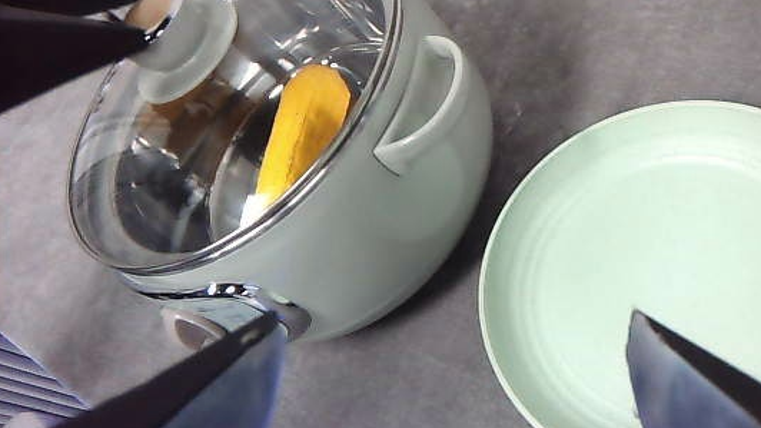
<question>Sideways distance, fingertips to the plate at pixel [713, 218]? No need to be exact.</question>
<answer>Around 14 cm to the right.</answer>
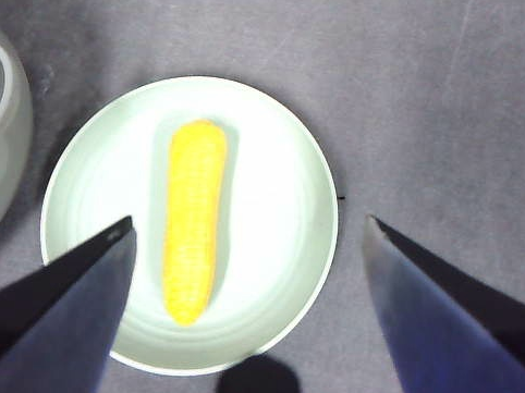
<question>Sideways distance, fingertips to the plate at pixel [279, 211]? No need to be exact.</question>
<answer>Around 2 cm to the right.</answer>
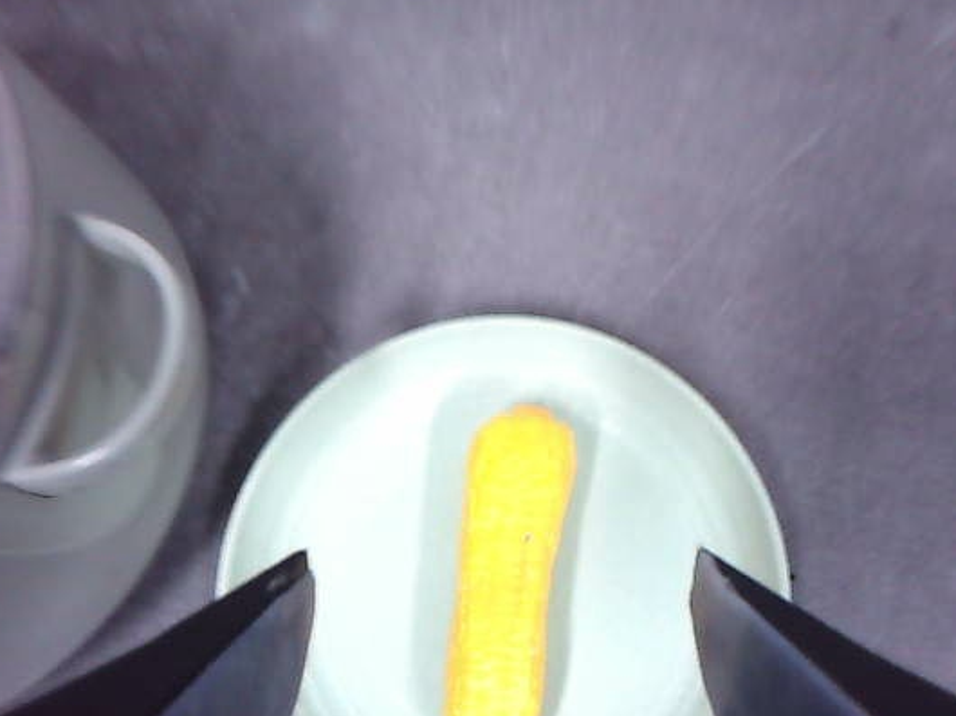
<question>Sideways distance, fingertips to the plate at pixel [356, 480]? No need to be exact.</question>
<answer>Around 6 cm to the left.</answer>
